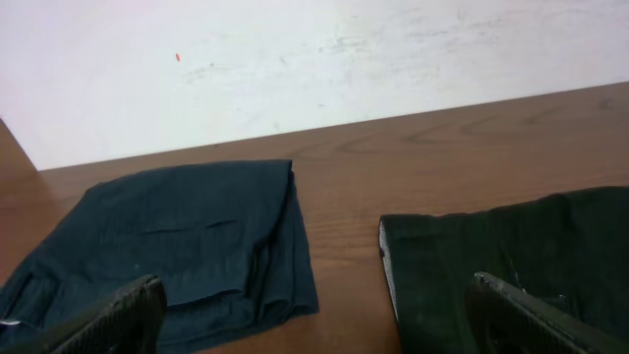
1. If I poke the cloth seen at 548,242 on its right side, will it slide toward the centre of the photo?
Yes.
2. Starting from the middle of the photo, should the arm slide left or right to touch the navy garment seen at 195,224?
Left.
